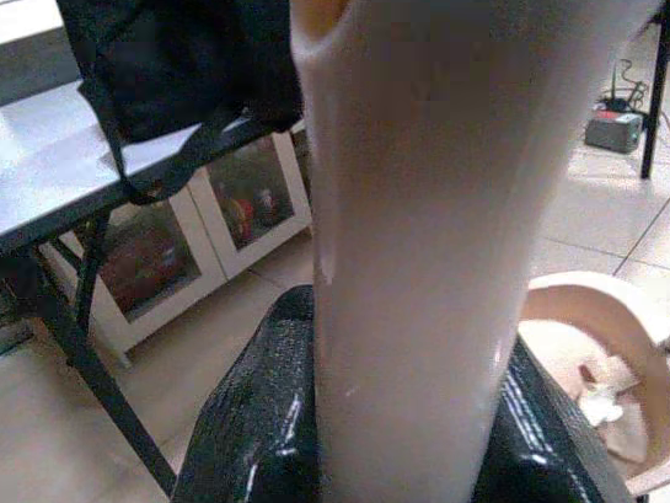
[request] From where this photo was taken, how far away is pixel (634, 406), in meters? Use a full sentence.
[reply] Pixel (634, 406) sits 0.491 meters from the camera.
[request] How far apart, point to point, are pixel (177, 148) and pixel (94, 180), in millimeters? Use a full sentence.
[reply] The direct distance between pixel (177, 148) and pixel (94, 180) works out to 77 millimeters.
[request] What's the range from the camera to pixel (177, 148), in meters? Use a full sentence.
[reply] The distance between the lens and pixel (177, 148) is 0.461 meters.
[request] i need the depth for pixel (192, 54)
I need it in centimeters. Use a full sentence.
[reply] Pixel (192, 54) is at a depth of 45.4 centimeters.
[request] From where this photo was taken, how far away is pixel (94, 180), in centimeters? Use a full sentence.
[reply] Pixel (94, 180) is at a depth of 44.3 centimeters.
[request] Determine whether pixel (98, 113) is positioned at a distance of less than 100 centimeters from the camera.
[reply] Yes
